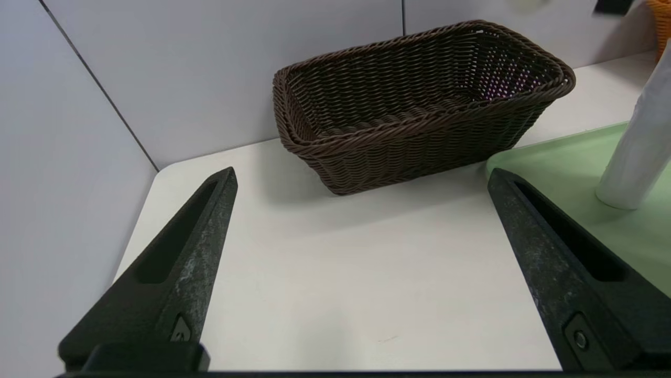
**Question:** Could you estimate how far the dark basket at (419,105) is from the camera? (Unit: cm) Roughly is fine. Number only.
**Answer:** 49

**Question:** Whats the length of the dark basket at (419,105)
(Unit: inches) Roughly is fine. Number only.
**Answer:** 12

